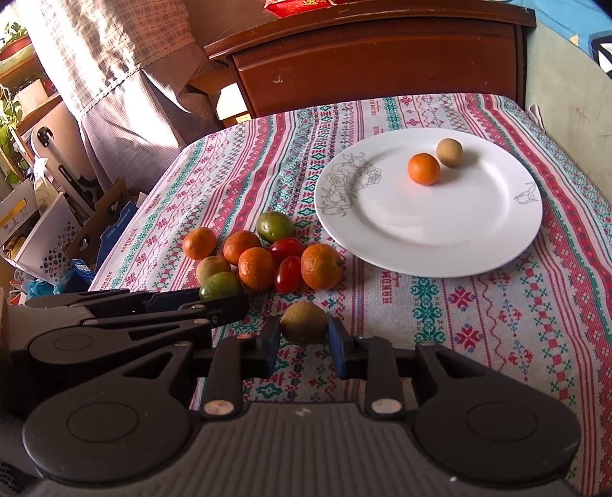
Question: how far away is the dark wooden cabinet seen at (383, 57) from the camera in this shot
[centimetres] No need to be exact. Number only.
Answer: 32

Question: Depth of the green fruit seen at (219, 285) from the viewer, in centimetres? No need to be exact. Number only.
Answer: 20

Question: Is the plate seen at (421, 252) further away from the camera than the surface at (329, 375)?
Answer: Yes.

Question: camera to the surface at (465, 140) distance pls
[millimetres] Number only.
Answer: 249

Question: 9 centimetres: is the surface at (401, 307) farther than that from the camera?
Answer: Yes.

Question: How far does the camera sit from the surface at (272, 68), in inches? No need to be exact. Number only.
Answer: 14

